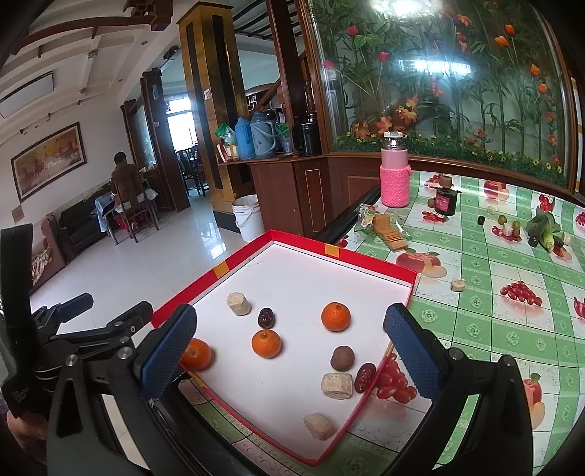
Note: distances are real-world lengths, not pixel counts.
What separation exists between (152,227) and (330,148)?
281.8cm

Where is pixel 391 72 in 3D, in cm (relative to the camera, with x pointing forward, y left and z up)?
(96.2, -60.4, 101.0)

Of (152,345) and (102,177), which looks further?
(102,177)

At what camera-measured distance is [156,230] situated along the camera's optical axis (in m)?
2.78

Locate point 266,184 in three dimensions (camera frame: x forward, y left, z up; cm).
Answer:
(166.7, 17.7, 43.3)

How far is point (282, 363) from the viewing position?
0.21 m

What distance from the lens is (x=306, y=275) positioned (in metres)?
0.33

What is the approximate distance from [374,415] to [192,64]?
2594 millimetres

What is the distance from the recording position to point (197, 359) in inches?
7.73

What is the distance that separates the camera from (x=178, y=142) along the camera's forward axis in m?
3.91

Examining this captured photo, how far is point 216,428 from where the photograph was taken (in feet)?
0.49

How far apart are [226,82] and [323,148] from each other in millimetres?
1250

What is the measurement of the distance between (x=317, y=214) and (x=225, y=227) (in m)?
1.18

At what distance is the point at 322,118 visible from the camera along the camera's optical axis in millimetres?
1332

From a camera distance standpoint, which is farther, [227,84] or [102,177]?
[102,177]

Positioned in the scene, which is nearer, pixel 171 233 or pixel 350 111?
pixel 350 111

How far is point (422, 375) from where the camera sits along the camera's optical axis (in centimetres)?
6.4

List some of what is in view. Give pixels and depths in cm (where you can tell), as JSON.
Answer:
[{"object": "red-rimmed tray", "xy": [368, 261], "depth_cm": 30.7}, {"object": "green fruit-print table", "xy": [486, 293]}]
